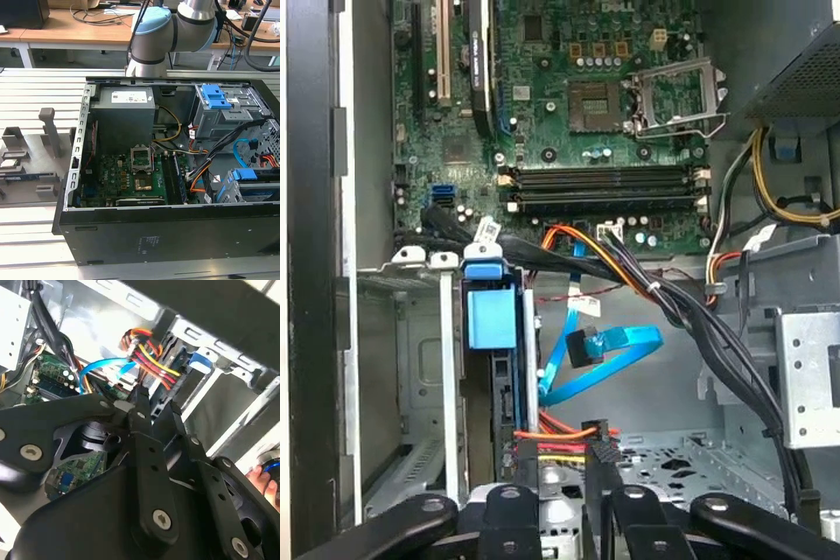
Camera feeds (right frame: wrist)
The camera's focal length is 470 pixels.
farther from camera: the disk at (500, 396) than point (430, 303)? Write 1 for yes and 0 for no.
0
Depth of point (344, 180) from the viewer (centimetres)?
19.8
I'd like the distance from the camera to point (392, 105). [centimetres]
35.5
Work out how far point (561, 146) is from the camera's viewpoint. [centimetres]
36.4
